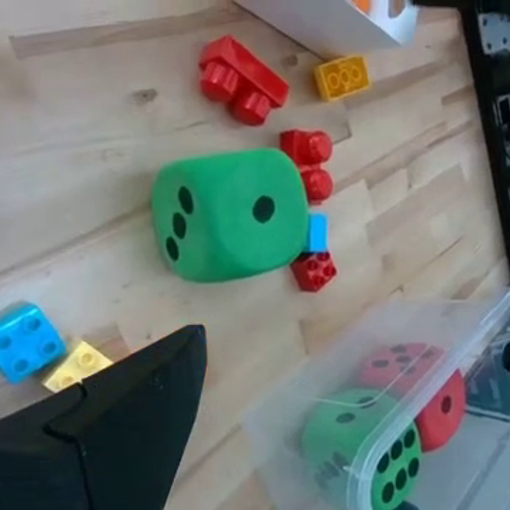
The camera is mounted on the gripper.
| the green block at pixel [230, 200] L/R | left |
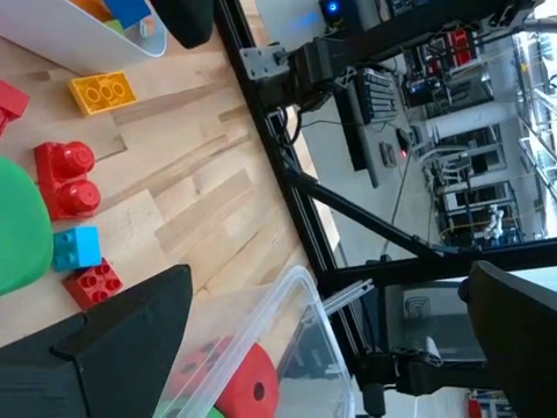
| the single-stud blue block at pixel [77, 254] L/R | left |
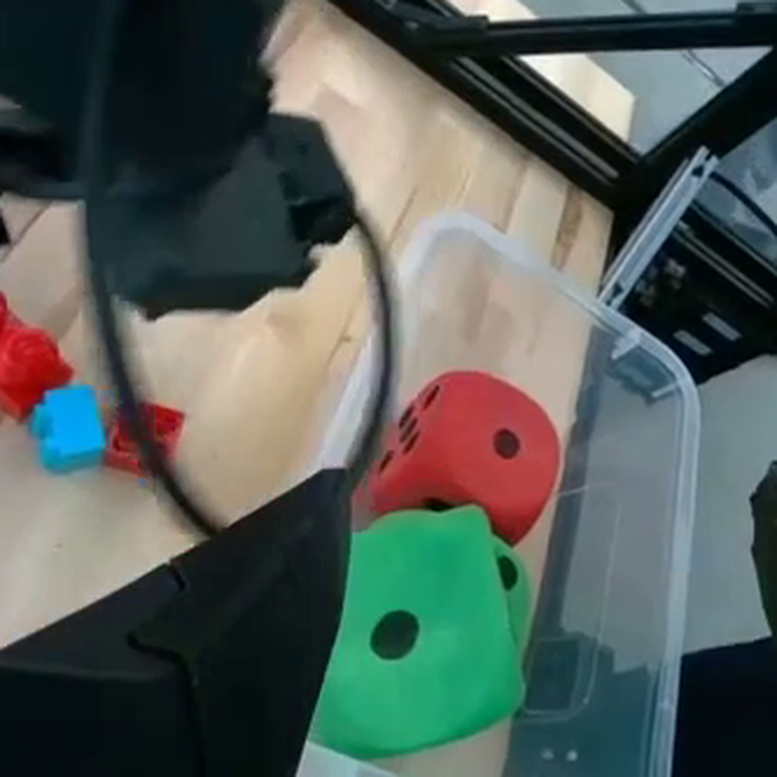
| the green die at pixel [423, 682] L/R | left |
